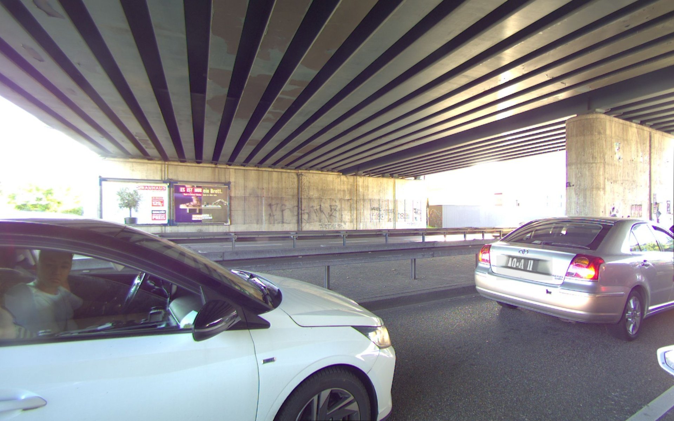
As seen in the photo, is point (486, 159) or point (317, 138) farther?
point (486, 159)

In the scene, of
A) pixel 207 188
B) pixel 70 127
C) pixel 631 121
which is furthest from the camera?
pixel 207 188

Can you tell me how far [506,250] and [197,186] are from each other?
22669mm

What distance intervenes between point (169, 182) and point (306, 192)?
996cm

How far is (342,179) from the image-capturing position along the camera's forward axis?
97.4ft

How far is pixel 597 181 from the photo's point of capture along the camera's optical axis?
12.1 metres

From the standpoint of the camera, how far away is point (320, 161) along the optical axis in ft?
86.9

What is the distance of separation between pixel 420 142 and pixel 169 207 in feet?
55.7

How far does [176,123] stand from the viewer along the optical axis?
1477 cm

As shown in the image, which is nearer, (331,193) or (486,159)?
(486,159)

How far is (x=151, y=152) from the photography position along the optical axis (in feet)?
72.6

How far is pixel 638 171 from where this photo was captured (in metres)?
13.8

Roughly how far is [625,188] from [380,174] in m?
20.3

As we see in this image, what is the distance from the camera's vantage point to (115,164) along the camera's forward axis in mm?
21355

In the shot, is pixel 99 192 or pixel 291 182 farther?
pixel 291 182

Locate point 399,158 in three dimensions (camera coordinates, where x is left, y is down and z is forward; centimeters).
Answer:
(-435, -380, 2509)

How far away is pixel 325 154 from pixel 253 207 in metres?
7.00

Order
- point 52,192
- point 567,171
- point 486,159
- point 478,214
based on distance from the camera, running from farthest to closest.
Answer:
point 52,192 > point 478,214 > point 486,159 > point 567,171

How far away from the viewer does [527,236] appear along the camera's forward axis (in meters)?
4.59

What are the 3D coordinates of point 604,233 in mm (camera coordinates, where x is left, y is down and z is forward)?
(-3324, 242, 4333)

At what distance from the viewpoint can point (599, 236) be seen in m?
4.28

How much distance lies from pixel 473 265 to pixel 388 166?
83.4 feet

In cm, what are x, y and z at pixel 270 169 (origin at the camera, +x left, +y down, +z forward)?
(528, -321, 2638)
